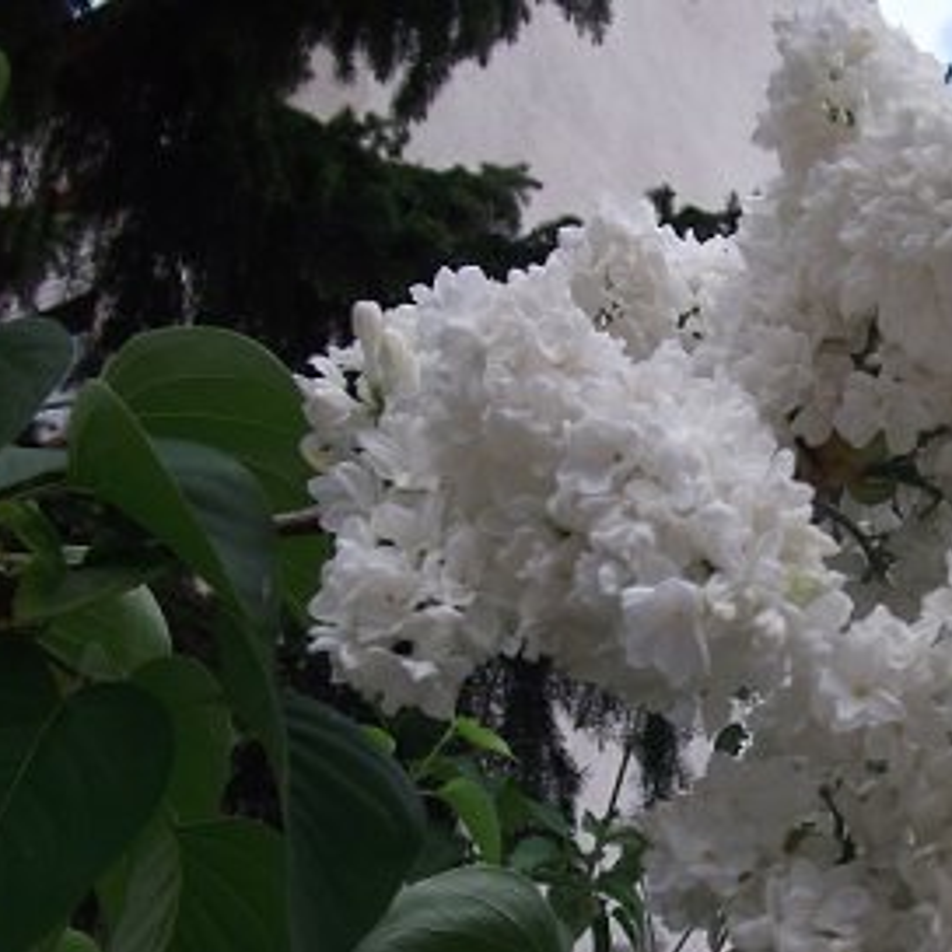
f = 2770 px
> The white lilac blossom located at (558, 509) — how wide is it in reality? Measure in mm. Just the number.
84
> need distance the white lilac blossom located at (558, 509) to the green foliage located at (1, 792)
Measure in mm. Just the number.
130
